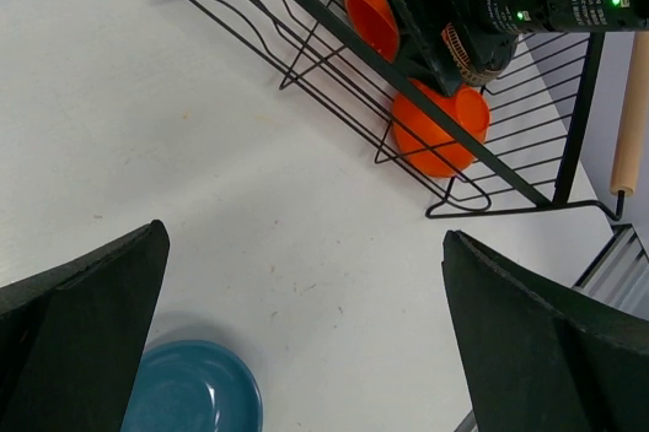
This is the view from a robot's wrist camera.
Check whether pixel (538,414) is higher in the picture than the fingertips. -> No.
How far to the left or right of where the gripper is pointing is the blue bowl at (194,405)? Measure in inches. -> Left by 3.6 inches.
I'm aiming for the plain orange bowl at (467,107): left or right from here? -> Right.
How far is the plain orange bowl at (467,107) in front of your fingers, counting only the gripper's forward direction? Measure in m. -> 0.280 metres.
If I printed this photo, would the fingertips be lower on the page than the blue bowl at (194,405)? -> No.
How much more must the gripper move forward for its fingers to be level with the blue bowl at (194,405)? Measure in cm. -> 1.6 centimetres.
